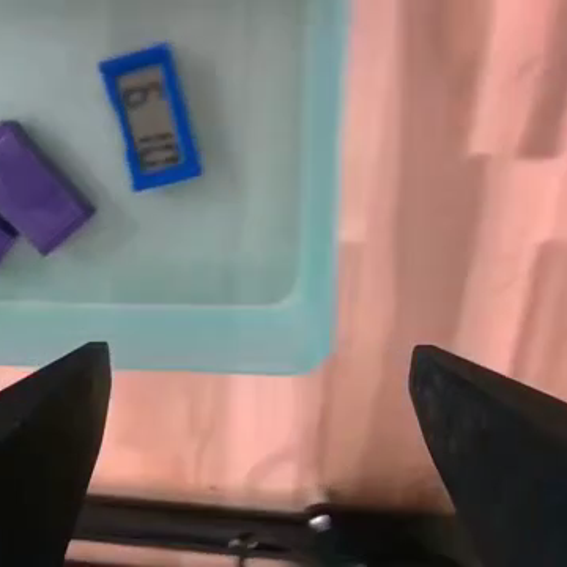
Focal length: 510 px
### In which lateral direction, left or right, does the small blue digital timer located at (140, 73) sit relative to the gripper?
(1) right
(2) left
(2) left

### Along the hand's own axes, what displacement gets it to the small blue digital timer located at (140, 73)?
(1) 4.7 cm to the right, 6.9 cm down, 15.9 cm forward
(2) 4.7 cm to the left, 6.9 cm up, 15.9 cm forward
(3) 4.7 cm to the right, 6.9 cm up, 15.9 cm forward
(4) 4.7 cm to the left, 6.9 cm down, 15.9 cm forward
(2) 4.7 cm to the left, 6.9 cm up, 15.9 cm forward

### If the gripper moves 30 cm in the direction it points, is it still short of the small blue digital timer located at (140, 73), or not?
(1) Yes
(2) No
(2) No

